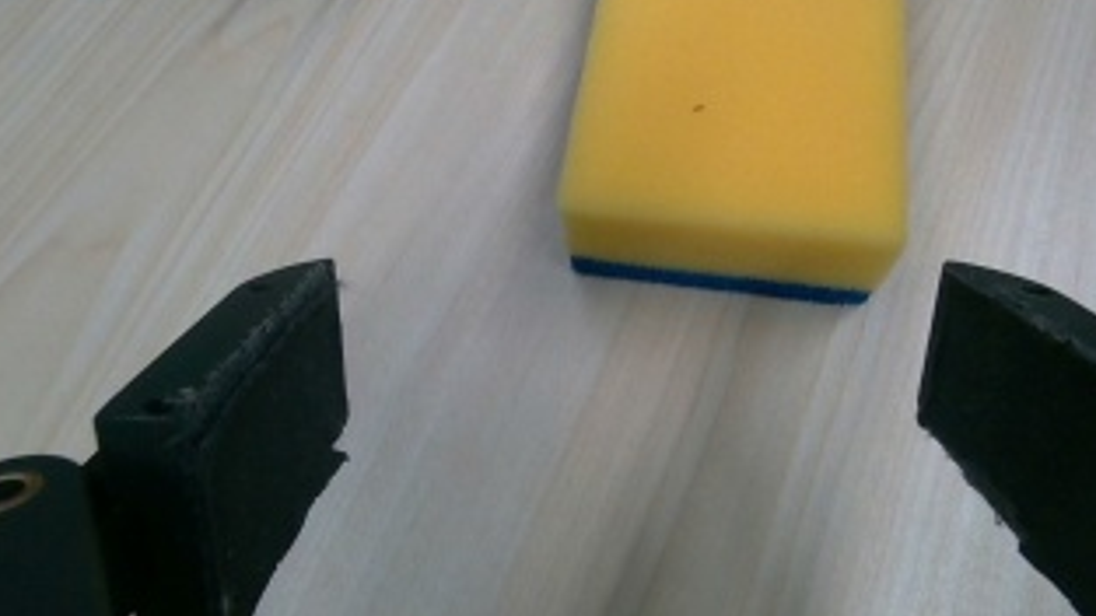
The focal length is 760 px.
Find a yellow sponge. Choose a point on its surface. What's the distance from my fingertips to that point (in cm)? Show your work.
Where the fingertips would meet: at (632, 306), depth ≈ 11.4 cm
Yellow sponge: at (733, 169), depth ≈ 15.4 cm
Forward = object depth - fingertip depth = 15.4 - 11.4 = 4.0 cm
Right of the fingertips ≈ 2.4 cm
Down from the fingertips ≈ -2.5 cm
Distance = √(forward² + right² + down²) = √(4.0² + 2.4² + (-2.5)²) = 5.3 cm
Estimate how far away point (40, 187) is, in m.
0.212
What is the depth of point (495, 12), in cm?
22.2
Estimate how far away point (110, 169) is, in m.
0.212
